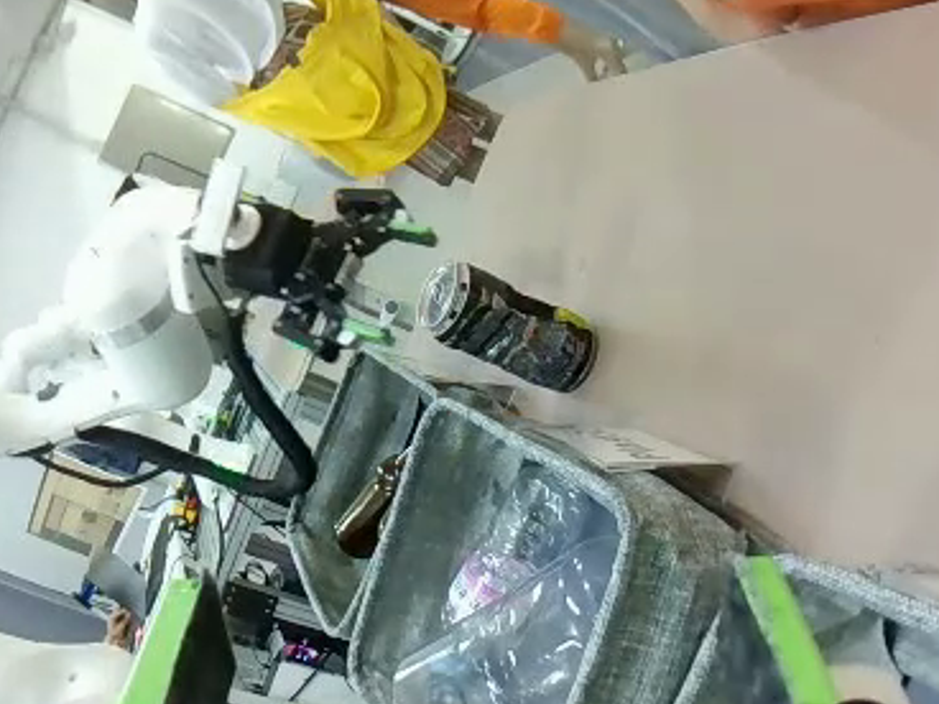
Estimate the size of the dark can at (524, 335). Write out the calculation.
Physical size ≈ 13.4 cm
Opposite edges: (425, 289), (589, 365)
Size in pixels = √((589 - 425)² + (365 - 289)²) = 181 px
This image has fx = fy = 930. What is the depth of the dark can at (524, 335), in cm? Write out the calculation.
Depth = focal length · physical size / size in pixels = 930 · 13.4 / 181 = 68.9 cm
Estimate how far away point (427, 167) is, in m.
2.656
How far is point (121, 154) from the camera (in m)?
5.363
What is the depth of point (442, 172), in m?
2.653
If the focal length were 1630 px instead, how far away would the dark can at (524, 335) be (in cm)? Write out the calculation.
Depth = focal length · physical size / size in pixels = 1630 · 13.4 / 181 = 120.7 cm
